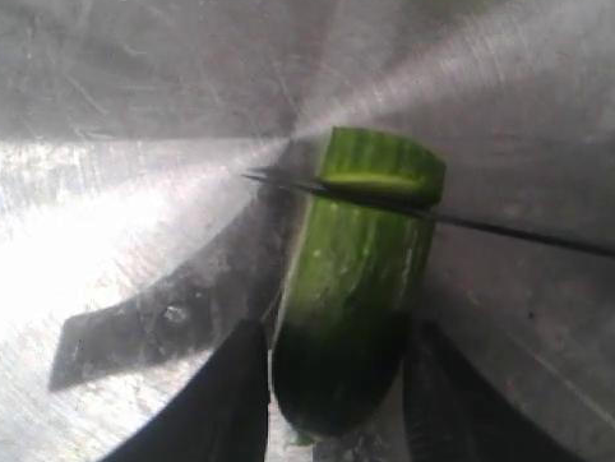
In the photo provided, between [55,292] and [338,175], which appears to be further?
[55,292]

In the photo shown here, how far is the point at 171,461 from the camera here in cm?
7.5

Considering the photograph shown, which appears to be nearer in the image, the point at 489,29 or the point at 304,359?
the point at 304,359

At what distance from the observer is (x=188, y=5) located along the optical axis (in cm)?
12.7

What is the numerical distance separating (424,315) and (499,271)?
0.061 feet

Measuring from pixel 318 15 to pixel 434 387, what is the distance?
77 mm

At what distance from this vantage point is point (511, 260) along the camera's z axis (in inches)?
5.25

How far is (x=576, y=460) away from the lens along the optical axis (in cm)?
7.4

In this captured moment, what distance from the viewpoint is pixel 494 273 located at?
0.438ft

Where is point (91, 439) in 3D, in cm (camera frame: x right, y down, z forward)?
(-4.5, 4.3, 13.6)

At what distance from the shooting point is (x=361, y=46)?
0.13 metres

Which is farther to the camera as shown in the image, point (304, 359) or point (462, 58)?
point (462, 58)

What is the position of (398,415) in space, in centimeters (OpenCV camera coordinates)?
(2.0, 4.0, 13.9)

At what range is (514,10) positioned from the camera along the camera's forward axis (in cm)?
12.9

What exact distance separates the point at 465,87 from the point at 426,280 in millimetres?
41

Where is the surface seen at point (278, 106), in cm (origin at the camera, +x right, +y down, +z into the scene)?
(-0.6, -2.6, 12.9)

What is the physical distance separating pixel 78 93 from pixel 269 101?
0.04m

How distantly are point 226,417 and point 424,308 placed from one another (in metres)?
0.06

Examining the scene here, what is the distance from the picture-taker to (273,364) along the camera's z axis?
0.374ft

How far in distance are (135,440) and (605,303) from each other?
101mm

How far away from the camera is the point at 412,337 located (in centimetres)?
10.9
